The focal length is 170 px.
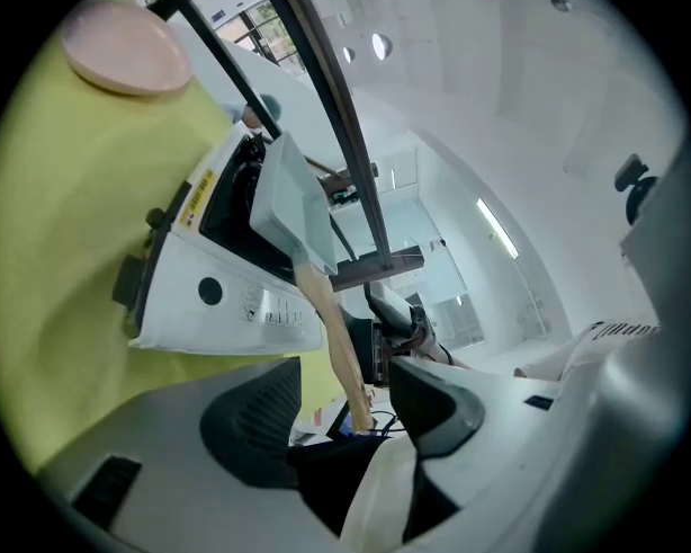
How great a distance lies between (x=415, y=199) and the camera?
12.900 feet

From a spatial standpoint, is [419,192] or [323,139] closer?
[323,139]

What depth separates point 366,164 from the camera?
0.528 metres

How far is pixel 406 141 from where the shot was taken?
2.670m

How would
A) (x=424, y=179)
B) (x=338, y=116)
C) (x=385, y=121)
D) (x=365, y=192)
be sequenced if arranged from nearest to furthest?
(x=338, y=116), (x=365, y=192), (x=385, y=121), (x=424, y=179)

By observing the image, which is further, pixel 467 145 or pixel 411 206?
pixel 411 206

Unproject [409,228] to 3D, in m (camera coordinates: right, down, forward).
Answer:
(1.490, -1.134, 3.746)

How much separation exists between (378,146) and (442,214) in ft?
6.586

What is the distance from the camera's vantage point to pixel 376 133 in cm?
266.6

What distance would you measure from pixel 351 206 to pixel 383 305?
4297mm

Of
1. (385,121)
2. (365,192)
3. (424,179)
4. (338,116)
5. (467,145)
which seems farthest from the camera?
(424,179)

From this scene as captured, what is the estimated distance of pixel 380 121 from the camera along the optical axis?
2768 mm

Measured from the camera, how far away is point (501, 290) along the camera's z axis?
2548 mm

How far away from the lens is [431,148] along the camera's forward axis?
1990 millimetres

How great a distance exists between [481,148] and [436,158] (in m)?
1.690

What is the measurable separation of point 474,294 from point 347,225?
317.9cm

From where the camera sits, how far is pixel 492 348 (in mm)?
2392

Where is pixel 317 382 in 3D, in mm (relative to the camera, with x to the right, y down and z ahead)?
(-74, 282, 409)

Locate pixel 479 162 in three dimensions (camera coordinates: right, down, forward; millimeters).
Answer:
(1534, -1292, 1400)

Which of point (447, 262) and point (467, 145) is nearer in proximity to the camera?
point (467, 145)

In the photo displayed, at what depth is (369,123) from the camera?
2851mm

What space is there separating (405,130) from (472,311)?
12.128 feet

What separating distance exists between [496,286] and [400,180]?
3115 mm
